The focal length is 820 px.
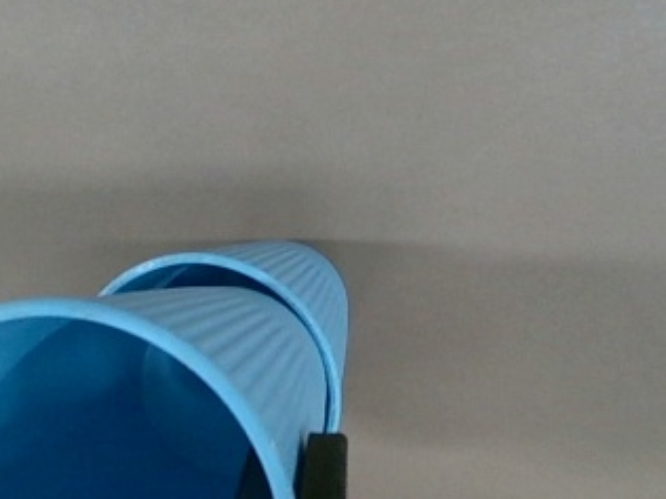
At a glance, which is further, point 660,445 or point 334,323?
point 660,445

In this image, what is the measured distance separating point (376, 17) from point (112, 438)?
0.186 meters

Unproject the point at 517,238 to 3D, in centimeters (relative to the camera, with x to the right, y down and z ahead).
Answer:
(7.3, -0.5, 32.0)

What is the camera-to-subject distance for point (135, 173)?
343 mm

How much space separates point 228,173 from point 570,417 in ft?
0.555

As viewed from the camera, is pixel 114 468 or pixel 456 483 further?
pixel 456 483

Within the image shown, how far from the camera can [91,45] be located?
0.336 metres

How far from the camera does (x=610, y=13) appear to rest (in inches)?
11.69

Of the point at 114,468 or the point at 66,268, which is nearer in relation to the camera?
the point at 114,468

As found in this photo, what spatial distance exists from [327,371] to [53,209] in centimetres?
17.1

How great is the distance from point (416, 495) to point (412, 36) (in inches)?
7.38

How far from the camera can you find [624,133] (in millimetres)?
304

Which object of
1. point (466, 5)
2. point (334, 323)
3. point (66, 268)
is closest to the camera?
point (334, 323)

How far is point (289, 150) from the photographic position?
329mm

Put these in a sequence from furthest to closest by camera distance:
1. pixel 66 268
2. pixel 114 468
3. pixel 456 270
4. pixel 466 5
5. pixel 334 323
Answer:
pixel 66 268 > pixel 456 270 > pixel 466 5 > pixel 334 323 > pixel 114 468

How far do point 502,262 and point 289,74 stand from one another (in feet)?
0.370

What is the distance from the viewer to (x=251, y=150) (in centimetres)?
33.2

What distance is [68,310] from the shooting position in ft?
0.451

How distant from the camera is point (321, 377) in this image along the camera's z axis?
21.8 centimetres

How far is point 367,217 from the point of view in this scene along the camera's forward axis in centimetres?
32.9

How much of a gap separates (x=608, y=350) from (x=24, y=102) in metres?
0.262

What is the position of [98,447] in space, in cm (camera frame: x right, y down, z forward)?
(-5.8, 4.9, 20.7)

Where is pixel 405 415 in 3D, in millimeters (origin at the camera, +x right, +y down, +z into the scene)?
(30, 68, 340)
